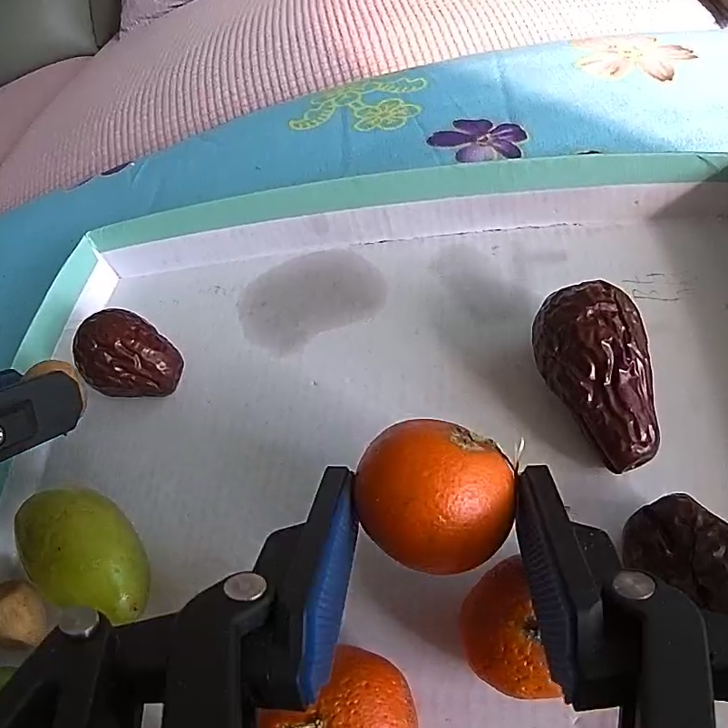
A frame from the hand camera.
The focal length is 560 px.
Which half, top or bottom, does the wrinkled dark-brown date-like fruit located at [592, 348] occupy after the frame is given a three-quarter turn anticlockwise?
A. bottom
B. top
A.
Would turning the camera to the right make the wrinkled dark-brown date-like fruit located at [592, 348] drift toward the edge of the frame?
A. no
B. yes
A.
